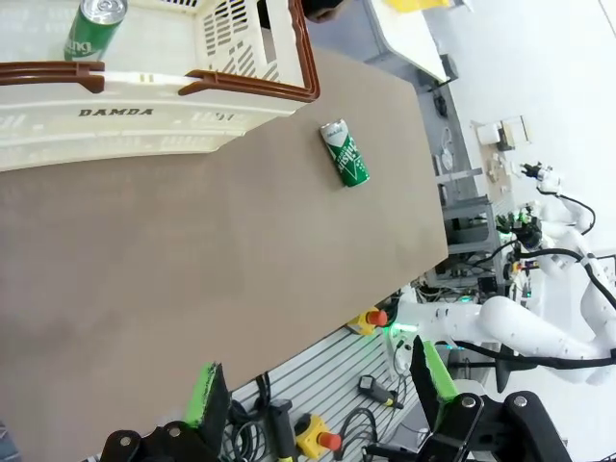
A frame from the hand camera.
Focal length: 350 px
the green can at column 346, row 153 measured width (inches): 2.5
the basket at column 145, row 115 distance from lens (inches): 11.3
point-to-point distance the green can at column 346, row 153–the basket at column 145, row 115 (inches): 19.5
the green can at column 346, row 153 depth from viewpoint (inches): 28.2
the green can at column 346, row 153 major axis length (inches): 5.8
